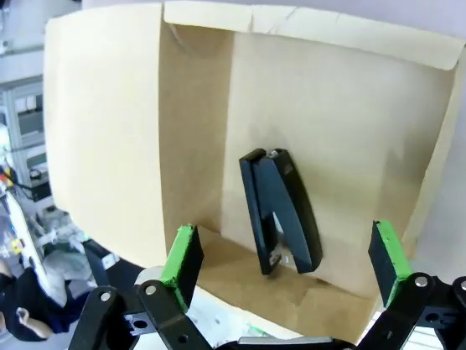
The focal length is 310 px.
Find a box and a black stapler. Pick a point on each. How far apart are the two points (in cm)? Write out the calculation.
Box: at (101, 115), depth ~ 23.5 cm
Black stapler: at (281, 211), depth ~ 25.9 cm
Difference across the image ~ 17.4 cm
Depth difference = 25.9 - 23.5 = 2.4 cm
Total distance = sqrt(difference across the image**2 + depth difference**2) = sqrt(17.4**2 + 2.4**2) = 17.6 cm
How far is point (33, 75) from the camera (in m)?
2.022
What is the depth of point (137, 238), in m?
0.264
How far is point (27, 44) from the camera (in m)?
2.055
